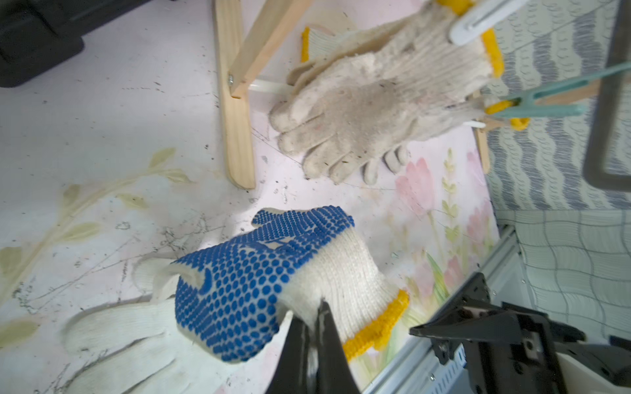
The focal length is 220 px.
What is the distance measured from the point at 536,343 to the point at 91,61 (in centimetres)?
44.9

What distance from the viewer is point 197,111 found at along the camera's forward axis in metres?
0.24

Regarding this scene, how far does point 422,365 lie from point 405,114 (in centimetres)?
39.8

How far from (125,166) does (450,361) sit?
57.8 centimetres

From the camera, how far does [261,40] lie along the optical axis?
0.17 m

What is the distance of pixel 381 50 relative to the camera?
163 mm

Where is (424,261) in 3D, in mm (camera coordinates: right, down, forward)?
(209, 121, 408)

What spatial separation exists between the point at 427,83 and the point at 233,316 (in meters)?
0.19

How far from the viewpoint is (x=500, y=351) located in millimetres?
198

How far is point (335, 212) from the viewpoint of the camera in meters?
0.13

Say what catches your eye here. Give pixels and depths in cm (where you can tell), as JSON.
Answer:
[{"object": "blue-dotted palm", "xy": [246, 280], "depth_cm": 9.0}, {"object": "flat grey hanger", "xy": [606, 102]}, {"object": "wooden post", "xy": [235, 136], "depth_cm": 24.8}]

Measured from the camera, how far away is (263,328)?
83mm

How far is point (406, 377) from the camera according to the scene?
0.36 meters

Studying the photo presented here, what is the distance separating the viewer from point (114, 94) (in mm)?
210

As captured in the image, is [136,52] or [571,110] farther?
[136,52]

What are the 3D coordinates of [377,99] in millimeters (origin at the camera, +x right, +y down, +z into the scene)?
(63, -81, 210)

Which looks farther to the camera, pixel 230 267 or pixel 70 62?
pixel 70 62

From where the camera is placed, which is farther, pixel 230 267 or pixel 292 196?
pixel 292 196
